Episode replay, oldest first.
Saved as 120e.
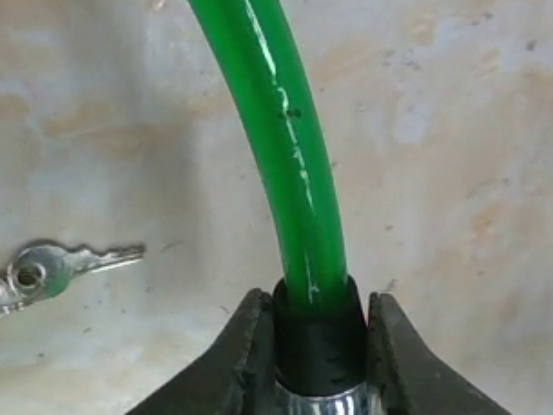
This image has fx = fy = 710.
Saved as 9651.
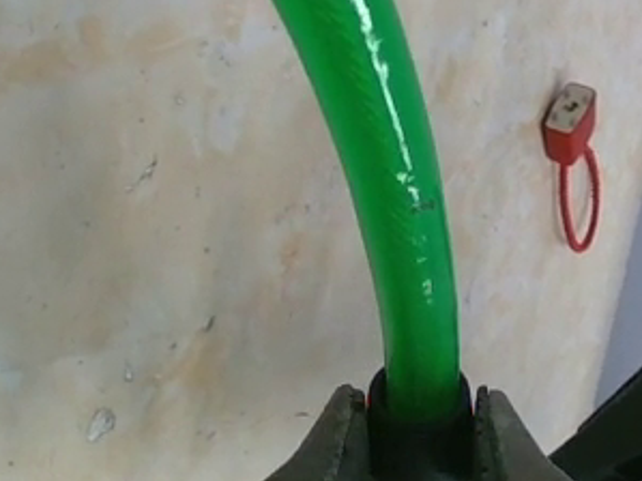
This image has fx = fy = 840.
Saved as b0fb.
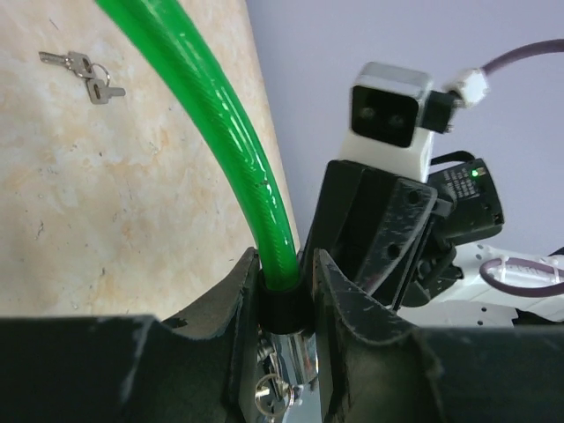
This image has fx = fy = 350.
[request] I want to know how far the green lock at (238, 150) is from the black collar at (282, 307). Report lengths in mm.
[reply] 57
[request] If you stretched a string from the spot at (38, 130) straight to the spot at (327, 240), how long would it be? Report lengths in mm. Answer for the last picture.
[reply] 190
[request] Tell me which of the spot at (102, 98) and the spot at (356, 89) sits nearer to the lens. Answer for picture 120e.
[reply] spot at (102, 98)
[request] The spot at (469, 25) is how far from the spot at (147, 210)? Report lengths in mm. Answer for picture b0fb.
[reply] 693
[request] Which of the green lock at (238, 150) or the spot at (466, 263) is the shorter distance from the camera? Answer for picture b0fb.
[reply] green lock at (238, 150)
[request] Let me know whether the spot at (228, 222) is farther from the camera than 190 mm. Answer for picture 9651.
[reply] yes
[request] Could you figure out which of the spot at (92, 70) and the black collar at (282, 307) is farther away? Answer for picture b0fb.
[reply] spot at (92, 70)
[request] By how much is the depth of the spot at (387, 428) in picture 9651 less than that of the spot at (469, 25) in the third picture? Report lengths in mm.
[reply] 524
